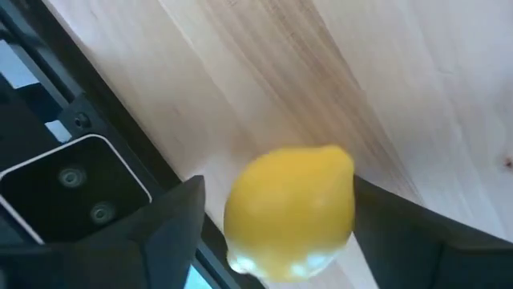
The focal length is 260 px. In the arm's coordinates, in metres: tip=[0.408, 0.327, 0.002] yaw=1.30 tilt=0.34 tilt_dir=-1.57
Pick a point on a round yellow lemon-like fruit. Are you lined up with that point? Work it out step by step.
Round yellow lemon-like fruit: at (289, 208)
Going straight down, the gripper lands at: (282, 189)
Offset right in the image ≈ 0.006 m
Offset up in the image ≈ 0.004 m
Image right, in the arm's axes = (cos(yaw), sin(yaw)) = (cos(1.30), sin(1.30)) = (0.267, 0.964)
Image up, in the arm's axes = (-sin(yaw), cos(yaw)) = (-0.964, 0.267)
Move = offset right · image right + offset up · image up = 0.006 · (0.267, 0.964) + 0.004 · (-0.964, 0.267) = (-0.002, 0.007) m
Target = tip + move = (0.408, 0.327) + (-0.002, 0.007) = (0.406, 0.334) m
Distance to move = √((-0.002)² + 0.007²) = 0.007 m
Lined up (within 0.02 m)? 0.007 < 0.02, so yes
